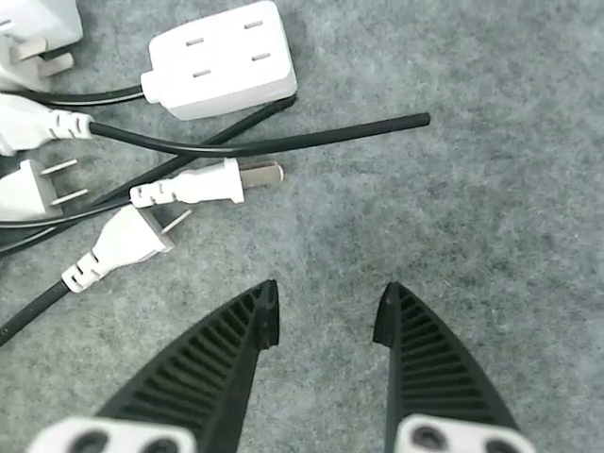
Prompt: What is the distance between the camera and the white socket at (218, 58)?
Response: 150 millimeters

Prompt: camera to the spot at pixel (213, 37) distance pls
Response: 151 millimeters

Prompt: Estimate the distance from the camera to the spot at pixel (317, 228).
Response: 164 millimeters

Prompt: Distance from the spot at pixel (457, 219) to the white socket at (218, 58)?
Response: 105 millimeters

